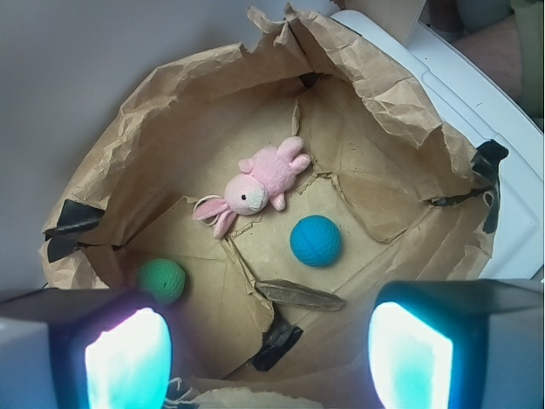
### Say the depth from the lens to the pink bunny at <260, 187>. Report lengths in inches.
The depth is 8.8 inches.

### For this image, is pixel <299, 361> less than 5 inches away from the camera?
No

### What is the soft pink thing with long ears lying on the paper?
It is a stuffed toy bunny.

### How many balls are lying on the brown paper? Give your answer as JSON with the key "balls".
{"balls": 2}

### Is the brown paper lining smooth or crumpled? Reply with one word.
Crumpled

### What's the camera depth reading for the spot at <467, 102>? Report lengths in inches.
I'd estimate 9.3 inches.

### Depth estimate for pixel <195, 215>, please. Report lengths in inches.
Close to 9.4 inches.

